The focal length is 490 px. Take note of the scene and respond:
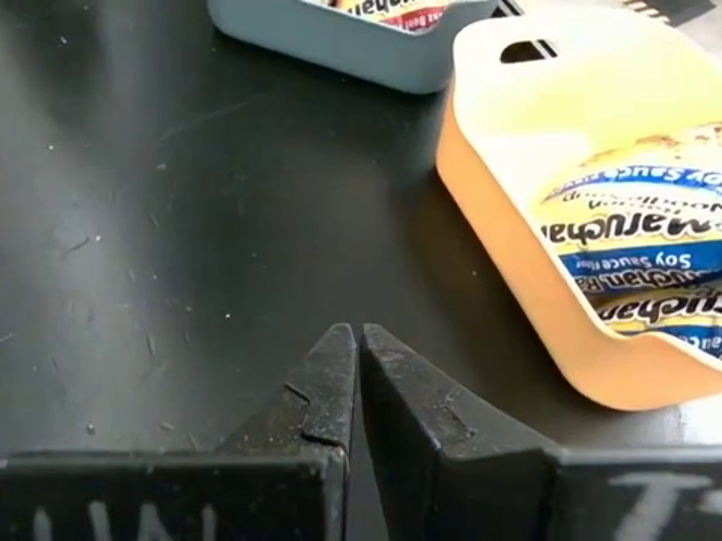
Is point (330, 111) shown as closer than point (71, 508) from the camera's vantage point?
No

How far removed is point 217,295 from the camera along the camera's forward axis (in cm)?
22.9

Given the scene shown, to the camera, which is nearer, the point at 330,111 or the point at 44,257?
the point at 44,257

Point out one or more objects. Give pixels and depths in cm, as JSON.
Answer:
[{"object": "blue-trimmed packet", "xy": [683, 257], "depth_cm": 19.9}]

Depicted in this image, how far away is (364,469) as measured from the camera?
200 mm

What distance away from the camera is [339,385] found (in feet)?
0.25

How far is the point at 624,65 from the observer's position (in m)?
0.30

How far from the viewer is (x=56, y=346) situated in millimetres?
199

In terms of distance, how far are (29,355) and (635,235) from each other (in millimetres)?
260

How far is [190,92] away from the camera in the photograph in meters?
0.30

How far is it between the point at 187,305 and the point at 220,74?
0.570 ft

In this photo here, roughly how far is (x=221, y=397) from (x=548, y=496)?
18.4cm

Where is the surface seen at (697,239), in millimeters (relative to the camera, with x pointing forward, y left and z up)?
(196, -127, 12)

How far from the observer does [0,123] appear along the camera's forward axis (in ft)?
0.84

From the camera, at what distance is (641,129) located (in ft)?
1.01

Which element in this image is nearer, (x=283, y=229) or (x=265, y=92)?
(x=283, y=229)

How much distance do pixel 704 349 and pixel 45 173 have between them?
30.9 centimetres

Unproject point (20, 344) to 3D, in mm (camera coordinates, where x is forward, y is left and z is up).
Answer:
(196, 145, -32)
